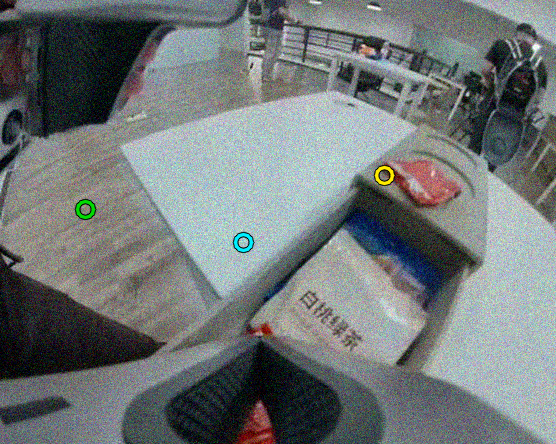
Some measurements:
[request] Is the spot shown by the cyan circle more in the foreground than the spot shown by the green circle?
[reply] Yep.
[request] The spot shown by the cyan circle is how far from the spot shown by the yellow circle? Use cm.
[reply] 13.2 cm.
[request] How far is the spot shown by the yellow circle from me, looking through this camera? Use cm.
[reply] 16.7 cm.
